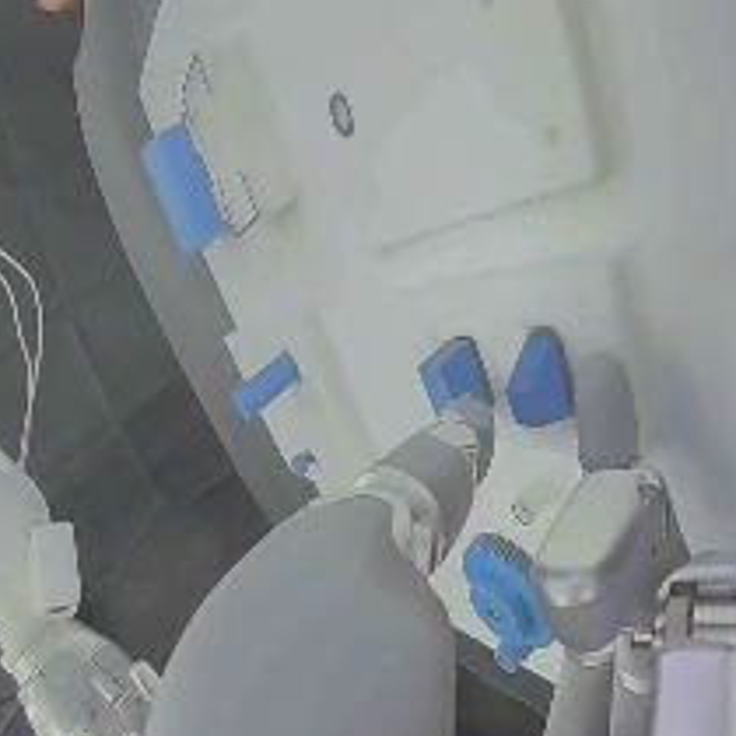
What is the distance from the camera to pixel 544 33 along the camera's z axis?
0.10 meters

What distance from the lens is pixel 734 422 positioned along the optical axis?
98mm

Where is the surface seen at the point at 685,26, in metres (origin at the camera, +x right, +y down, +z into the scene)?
(0.059, -0.062, 0.079)

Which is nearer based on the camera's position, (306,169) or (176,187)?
(306,169)

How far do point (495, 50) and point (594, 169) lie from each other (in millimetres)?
36

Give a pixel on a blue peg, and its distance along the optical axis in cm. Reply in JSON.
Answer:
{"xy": [534, 376], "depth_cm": 12.8}

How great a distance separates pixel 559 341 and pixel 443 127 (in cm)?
6.1

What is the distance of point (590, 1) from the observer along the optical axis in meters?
0.09

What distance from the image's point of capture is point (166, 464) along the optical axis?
105.7 centimetres

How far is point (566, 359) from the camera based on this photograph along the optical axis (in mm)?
131

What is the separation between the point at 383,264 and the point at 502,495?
0.09 m

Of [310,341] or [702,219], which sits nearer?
[702,219]

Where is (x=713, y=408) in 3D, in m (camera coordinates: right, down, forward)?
(0.088, 0.005, 0.102)

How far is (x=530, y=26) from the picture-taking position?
0.339 feet

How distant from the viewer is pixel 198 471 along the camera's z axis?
42.19 inches

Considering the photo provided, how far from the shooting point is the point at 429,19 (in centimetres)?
12.7

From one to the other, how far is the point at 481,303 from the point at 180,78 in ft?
0.87

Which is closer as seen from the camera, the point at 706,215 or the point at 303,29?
the point at 706,215
